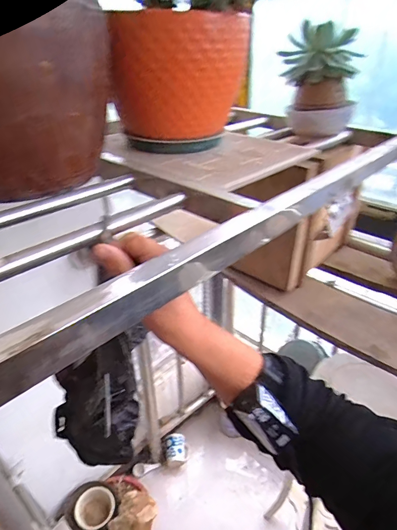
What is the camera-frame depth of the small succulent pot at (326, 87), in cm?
68.2
